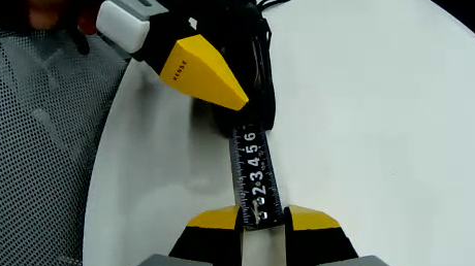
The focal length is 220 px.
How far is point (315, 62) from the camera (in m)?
0.213
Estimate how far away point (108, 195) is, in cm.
13.5
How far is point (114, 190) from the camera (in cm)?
13.8
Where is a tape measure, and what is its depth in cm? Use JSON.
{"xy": [254, 178], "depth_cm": 12.3}
